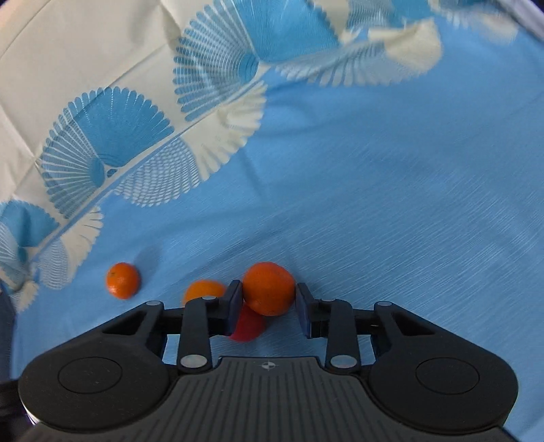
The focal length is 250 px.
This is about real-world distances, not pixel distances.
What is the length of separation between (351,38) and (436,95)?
0.176 meters

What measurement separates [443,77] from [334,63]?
0.142 metres

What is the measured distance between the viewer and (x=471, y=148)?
154 mm

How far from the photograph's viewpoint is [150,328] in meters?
0.071

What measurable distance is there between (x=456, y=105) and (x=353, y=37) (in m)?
0.200

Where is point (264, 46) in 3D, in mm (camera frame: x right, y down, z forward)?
(-8, -261, 296)

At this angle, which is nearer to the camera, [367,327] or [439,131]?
[367,327]

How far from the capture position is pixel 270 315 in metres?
0.134

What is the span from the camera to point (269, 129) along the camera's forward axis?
259 millimetres

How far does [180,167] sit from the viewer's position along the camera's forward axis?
0.969 ft

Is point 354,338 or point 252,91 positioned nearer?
point 354,338

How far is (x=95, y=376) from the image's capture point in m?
0.042

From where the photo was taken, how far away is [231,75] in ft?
1.040

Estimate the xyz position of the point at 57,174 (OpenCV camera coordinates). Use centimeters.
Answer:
(-35.9, -9.2, 31.1)

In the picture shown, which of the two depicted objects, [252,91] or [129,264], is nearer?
[129,264]

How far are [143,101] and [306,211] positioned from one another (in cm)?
29.7

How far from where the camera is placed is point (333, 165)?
203 millimetres

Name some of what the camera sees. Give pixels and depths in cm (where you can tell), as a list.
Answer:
- round orange (269, 288): 13.1 cm
- red fruit (250, 326): 15.3 cm
- oval orange fruit (202, 291)
